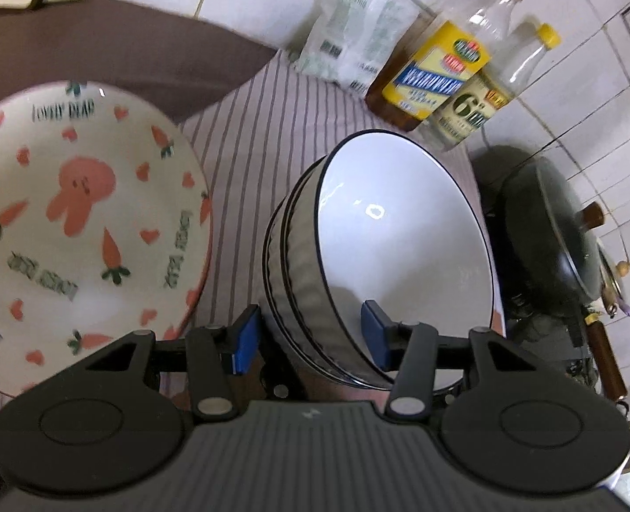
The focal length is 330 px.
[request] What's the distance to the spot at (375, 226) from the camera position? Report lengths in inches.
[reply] 8.3in.
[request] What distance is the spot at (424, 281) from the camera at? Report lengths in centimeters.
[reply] 20.7cm.
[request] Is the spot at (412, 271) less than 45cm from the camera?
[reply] Yep.
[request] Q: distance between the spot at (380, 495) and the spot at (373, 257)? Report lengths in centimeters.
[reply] 17.7cm.
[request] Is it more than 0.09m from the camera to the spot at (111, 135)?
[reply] Yep.
